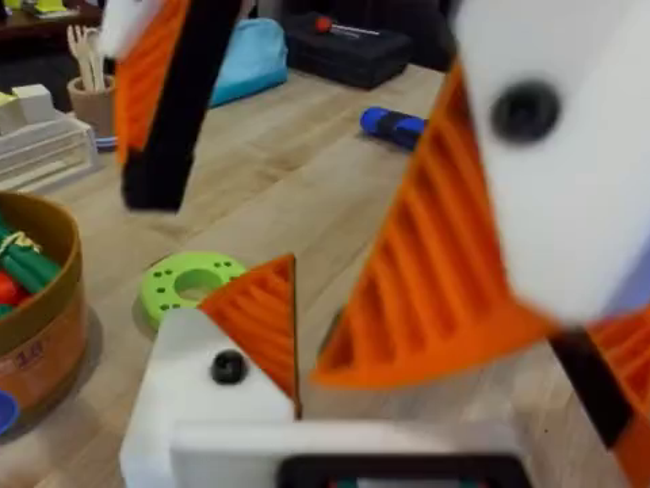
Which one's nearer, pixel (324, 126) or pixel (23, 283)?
pixel (23, 283)
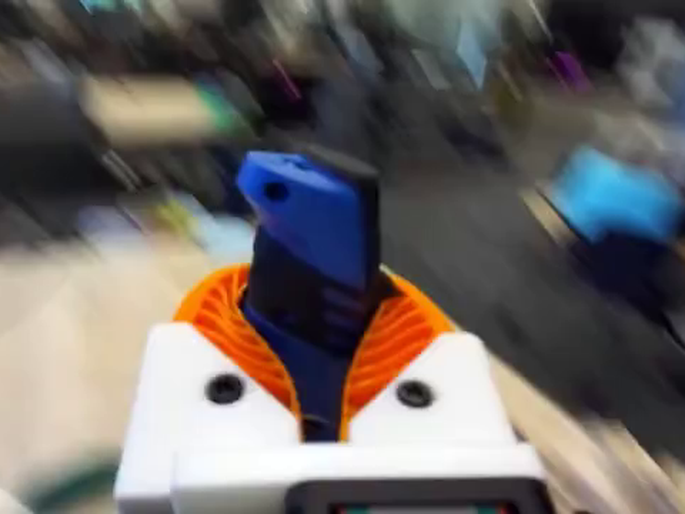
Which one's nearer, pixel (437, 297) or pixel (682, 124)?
pixel (437, 297)
